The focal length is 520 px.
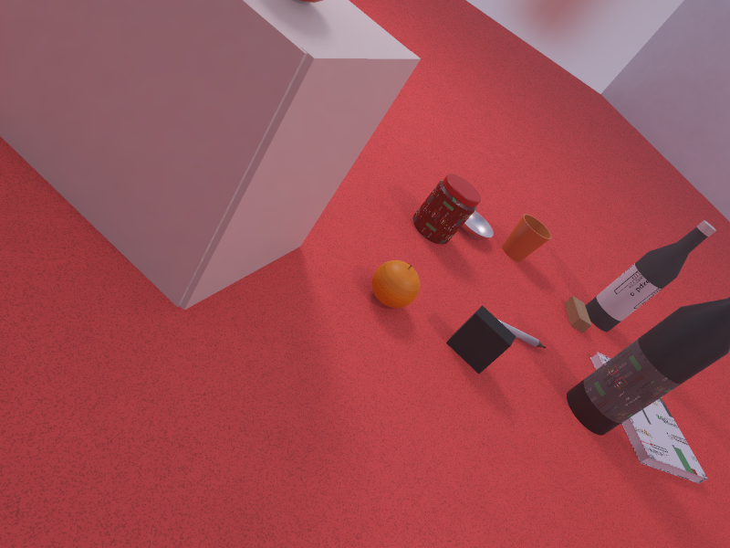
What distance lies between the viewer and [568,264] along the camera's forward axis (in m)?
1.359

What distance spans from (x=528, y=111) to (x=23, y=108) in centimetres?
238.6

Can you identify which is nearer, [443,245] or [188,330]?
[188,330]

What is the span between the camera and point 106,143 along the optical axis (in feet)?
1.783

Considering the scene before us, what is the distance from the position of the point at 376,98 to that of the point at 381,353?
1.089 feet

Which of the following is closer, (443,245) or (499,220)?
(443,245)

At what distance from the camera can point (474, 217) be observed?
119.0 centimetres

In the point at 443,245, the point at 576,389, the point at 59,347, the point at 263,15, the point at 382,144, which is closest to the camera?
the point at 263,15

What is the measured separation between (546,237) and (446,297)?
394 mm

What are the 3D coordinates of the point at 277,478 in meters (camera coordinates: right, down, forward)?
(-0.084, 0.197, 0.505)

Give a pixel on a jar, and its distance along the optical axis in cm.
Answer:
(446,209), 97.9 cm

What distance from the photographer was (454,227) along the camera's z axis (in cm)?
100.6

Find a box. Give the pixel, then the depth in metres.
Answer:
[481, 340], 0.782 metres

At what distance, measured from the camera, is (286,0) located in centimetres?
48.6

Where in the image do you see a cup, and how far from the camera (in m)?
[526, 237], 1.142 m

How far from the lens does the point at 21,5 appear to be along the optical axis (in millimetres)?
529

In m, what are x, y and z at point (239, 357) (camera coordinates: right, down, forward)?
(-0.140, 0.093, 0.580)

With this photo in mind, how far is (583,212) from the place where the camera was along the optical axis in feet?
5.903

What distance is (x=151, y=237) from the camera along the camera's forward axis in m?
0.563

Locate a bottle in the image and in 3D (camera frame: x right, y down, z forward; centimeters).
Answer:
(643, 279), at (58.6, 1.2, 109.7)

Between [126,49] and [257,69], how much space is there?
150 mm
